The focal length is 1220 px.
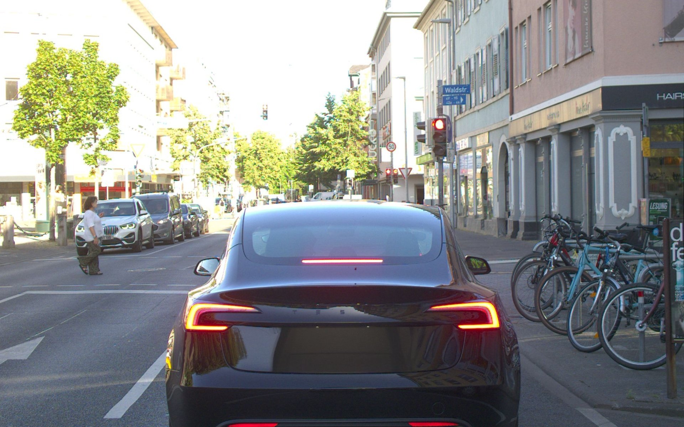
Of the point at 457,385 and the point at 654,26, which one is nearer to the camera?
the point at 457,385

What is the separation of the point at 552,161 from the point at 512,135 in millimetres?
5040

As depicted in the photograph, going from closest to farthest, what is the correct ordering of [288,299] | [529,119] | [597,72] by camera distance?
[288,299], [597,72], [529,119]

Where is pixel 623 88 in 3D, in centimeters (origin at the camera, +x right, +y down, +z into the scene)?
(631, -268, 2714)

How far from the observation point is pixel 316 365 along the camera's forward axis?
569cm

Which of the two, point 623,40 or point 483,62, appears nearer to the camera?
point 623,40

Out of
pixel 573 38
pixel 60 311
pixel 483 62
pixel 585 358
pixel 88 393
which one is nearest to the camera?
pixel 88 393

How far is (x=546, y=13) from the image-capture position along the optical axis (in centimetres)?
3546

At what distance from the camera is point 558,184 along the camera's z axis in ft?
115

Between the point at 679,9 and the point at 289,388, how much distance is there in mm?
23061

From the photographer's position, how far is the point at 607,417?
27.2 feet

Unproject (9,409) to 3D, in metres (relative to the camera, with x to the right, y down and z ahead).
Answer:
(-2.34, 1.41, 8.64)

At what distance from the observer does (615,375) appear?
1004cm

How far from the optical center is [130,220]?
34.6m

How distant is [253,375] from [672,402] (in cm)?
393

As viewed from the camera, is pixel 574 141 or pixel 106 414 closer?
pixel 106 414

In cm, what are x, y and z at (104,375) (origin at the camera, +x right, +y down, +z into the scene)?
(-196, 139, 1021)

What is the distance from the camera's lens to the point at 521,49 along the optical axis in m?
39.5

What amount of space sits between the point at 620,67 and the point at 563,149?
5.65m

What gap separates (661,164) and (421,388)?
26.6m

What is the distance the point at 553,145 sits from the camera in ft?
115

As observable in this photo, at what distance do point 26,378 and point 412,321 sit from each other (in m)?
5.46

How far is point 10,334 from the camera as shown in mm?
13619
